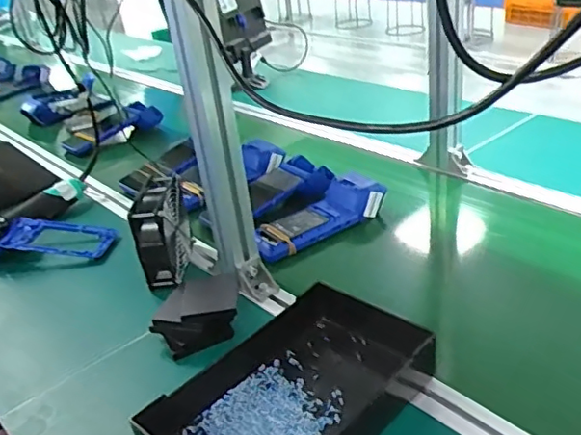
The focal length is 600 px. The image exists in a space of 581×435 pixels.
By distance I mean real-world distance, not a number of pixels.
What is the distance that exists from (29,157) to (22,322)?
45.8 cm

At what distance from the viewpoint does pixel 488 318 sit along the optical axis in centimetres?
115.1

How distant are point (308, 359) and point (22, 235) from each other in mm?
511

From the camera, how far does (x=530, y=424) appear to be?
116.8cm

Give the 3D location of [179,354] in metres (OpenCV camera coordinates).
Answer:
(-0.124, 0.154, 0.681)

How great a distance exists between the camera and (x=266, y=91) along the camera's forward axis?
1618 mm

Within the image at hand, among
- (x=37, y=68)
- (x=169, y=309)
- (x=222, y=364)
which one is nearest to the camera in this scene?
(x=222, y=364)

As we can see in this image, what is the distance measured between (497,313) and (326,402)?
0.68 metres

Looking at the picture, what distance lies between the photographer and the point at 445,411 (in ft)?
1.89

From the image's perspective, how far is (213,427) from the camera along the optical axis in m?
0.58

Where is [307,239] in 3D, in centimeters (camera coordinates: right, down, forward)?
(2.5, 3.1, 85.8)

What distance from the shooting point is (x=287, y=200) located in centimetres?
95.3

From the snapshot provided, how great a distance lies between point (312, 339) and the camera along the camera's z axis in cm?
69.0

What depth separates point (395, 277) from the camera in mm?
1052

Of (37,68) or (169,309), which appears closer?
(169,309)

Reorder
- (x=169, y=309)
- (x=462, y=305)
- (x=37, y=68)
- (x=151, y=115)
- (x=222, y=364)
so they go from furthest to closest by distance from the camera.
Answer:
(x=37, y=68), (x=151, y=115), (x=462, y=305), (x=169, y=309), (x=222, y=364)

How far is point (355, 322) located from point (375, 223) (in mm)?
239

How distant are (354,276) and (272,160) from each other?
25.7 cm

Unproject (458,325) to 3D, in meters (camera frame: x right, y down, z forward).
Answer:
(0.325, 0.210, 1.152)

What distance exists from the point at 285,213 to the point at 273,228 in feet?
0.18

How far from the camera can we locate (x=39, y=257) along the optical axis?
889 mm

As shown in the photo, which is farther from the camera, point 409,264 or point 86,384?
point 409,264
